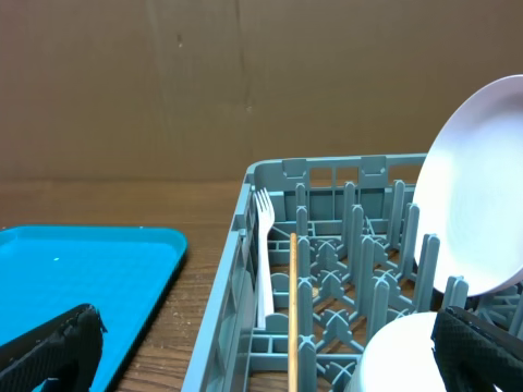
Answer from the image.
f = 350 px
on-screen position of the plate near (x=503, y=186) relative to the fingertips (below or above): above
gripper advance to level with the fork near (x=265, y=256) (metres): 0.227
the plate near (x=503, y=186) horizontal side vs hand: right
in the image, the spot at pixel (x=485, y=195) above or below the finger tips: above
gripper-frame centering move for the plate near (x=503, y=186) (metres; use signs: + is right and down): (0.195, 0.044)
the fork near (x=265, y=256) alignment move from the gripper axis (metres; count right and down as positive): (-0.003, 0.133)
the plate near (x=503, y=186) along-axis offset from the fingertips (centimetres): 19.8
